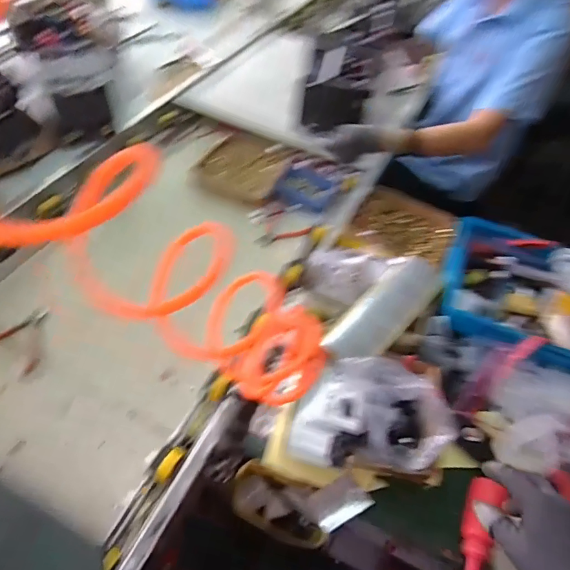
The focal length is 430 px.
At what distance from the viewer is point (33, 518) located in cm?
54.9

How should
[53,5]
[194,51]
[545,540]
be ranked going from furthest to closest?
[194,51] > [53,5] > [545,540]

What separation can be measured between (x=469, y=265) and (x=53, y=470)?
80.7cm

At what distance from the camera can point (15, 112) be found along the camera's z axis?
961 mm

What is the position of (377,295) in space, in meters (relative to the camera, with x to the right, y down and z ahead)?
(0.171, 0.020, 0.803)

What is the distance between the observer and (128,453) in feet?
2.367

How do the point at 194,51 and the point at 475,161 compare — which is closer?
the point at 475,161

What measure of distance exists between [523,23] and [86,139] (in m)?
1.011

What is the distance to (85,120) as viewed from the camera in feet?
3.335

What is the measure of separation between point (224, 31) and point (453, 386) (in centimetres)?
149.5

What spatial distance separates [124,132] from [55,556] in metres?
0.930

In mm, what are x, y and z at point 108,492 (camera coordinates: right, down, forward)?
(-277, 326, 684)

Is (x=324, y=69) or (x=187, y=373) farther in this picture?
(x=324, y=69)

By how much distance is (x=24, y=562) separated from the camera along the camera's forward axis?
52.8 centimetres

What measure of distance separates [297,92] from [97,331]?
77.1cm

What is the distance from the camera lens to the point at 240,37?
1.604m

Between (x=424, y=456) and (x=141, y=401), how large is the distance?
1.551 ft

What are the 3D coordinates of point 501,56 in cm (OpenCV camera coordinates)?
(47.8, -50.3, 95.8)

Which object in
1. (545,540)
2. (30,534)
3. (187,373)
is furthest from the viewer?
(187,373)

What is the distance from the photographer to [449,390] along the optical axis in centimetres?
71.4

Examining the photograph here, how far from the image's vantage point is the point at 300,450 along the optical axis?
0.591 metres

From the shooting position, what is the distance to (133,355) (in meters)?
0.790

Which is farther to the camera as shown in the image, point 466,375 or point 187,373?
point 187,373
